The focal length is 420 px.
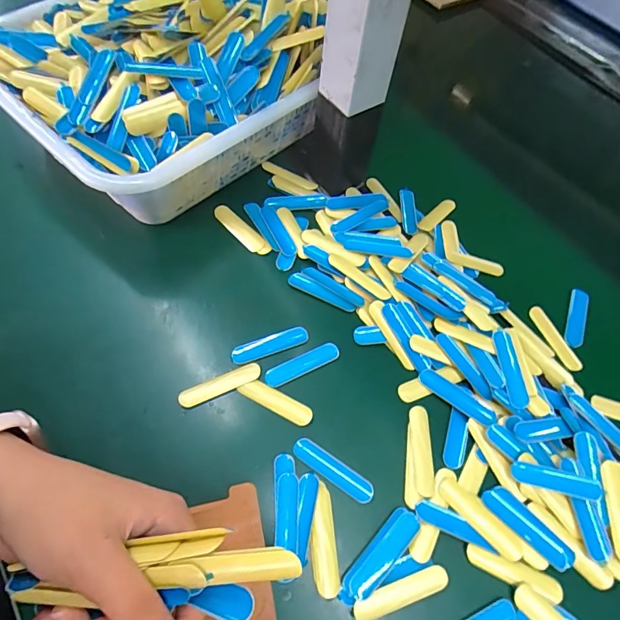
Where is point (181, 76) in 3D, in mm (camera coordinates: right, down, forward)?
(-104, -190, 338)

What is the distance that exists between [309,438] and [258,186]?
25.0cm

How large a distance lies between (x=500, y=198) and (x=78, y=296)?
749 mm

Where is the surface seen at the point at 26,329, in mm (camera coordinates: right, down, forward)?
(-231, 15, 339)

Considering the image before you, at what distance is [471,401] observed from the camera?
1.045 feet

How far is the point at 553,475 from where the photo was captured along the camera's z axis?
28.8 centimetres

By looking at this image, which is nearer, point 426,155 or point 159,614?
point 159,614

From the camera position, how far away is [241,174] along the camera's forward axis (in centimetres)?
40.8

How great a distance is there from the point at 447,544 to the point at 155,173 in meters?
0.33

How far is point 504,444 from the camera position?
298 millimetres

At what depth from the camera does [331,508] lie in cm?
28.4

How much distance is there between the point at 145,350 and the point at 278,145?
238 mm

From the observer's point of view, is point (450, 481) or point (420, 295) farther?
point (420, 295)

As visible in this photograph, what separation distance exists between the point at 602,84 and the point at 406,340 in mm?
489

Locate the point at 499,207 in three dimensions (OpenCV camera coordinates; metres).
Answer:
(0.367, -0.198, 0.808)

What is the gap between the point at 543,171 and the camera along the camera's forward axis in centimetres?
73.0

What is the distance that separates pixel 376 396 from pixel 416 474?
61 mm

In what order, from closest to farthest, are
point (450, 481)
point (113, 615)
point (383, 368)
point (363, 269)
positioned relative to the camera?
point (113, 615)
point (450, 481)
point (383, 368)
point (363, 269)

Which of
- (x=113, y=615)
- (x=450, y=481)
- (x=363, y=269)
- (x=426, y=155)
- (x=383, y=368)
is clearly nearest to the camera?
(x=113, y=615)

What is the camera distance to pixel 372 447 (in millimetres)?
304

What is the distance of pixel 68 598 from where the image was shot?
0.620 ft

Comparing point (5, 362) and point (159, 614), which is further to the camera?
point (5, 362)

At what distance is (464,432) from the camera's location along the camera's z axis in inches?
12.26
